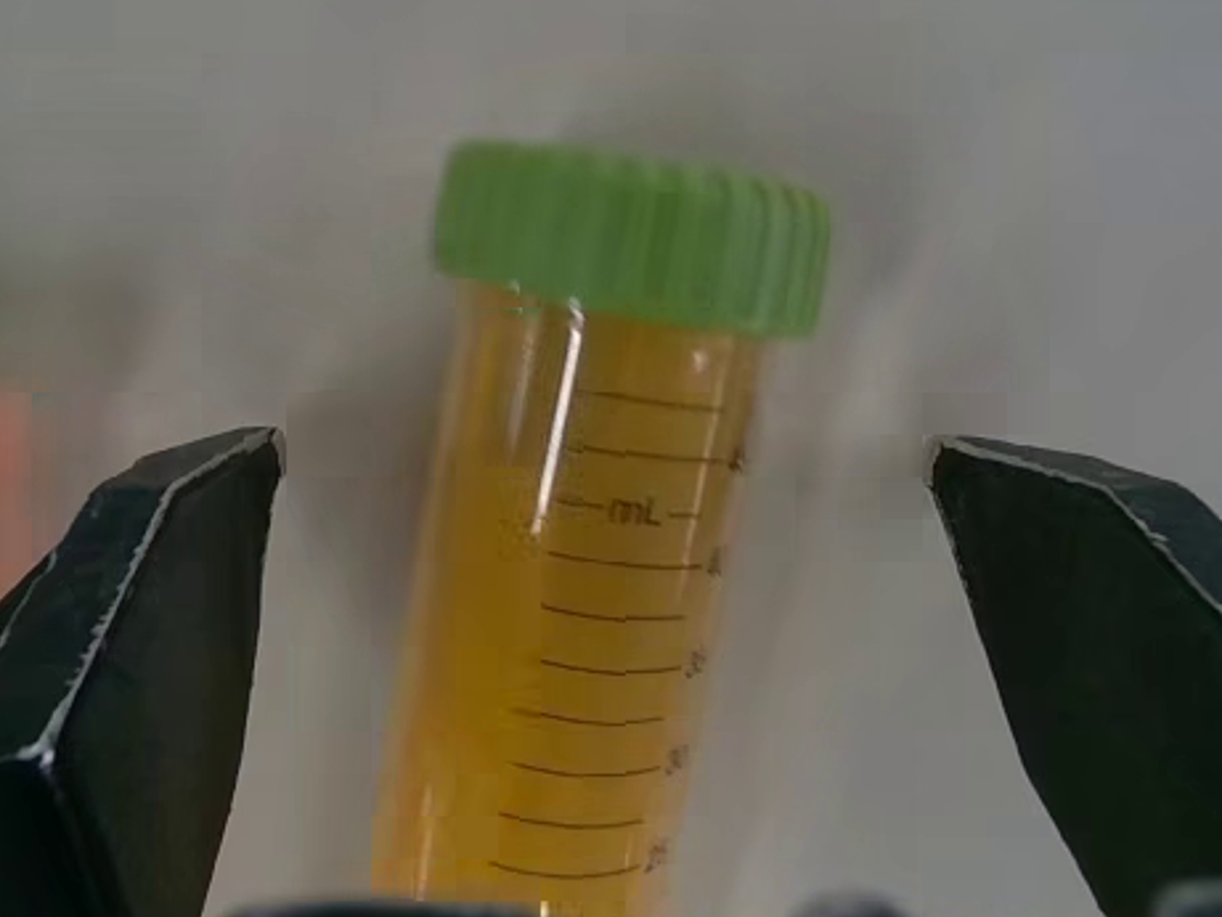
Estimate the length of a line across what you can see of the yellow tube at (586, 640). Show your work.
Physical size ~ 2.9 cm
Endpoints: (413, 613), (711, 661)
Size in pixels = sqrt((711 - 413)**2 + (661 - 613)**2) = 302 px
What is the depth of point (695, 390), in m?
0.09
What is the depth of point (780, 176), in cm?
10.7
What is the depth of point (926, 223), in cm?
10.7
